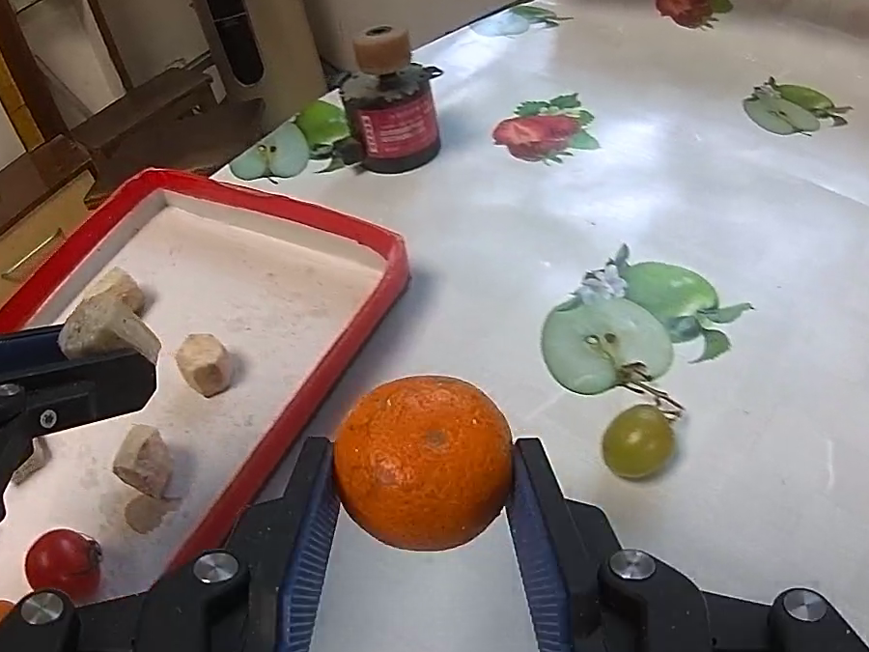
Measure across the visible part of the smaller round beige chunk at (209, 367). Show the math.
Actual size ≈ 3.0 cm
Endpoints: (183, 341), (228, 386)
Size in pixels = sqrt((228 - 183)^2 + (386 - 341)^2) = 64 px
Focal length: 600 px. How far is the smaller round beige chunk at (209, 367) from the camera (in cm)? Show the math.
Distance = focal length * actual size / size in pixels = 600 * 3.0 / 64 = 28.1 cm
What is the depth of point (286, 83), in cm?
195.6
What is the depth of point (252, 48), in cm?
179.9
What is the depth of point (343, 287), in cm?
30.2
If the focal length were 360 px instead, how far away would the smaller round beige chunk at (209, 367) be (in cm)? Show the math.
Distance = focal length * actual size / size in pixels = 360 * 3.0 / 64 = 16.9 cm
